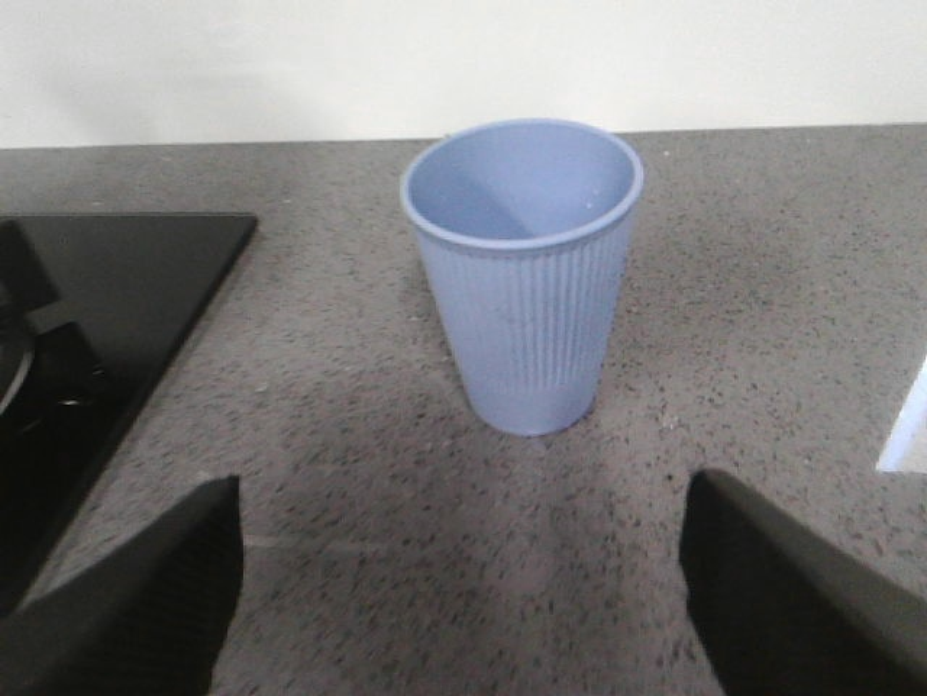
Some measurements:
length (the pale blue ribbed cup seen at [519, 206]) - 5 inches
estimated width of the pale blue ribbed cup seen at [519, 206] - 3 inches
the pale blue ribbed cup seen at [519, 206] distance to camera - 11 inches
